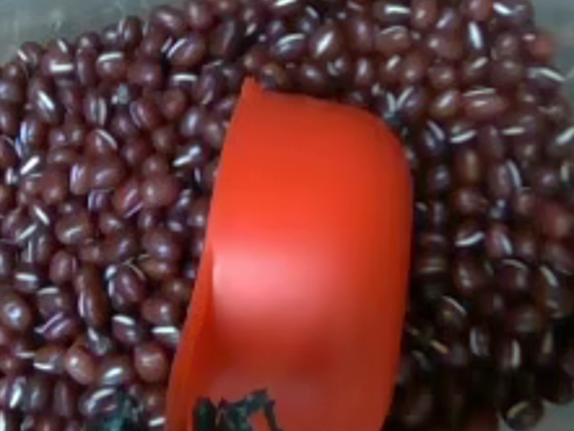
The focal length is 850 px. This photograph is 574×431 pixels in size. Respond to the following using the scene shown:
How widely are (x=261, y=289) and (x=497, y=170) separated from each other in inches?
2.35

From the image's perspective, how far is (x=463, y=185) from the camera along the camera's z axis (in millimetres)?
162

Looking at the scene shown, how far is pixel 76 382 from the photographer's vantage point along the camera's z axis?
157 millimetres

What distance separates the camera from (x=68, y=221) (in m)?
0.155

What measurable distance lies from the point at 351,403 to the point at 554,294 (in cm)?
4.7

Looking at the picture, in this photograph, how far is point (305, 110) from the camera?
0.137m

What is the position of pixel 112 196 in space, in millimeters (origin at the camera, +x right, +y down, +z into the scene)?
(-33, -4, 155)

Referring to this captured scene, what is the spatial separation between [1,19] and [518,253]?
10.6 cm

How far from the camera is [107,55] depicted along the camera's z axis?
0.527 ft

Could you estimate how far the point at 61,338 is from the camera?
156 millimetres

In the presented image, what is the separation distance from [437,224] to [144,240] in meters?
0.055

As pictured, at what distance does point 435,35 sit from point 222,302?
0.071m

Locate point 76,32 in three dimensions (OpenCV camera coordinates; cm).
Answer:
(-4.3, -3.7, 16.7)

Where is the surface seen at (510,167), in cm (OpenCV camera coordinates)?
(4.0, -0.9, 15.8)

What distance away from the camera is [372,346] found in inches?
4.96

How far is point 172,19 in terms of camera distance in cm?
16.1

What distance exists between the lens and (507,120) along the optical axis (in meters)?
0.157
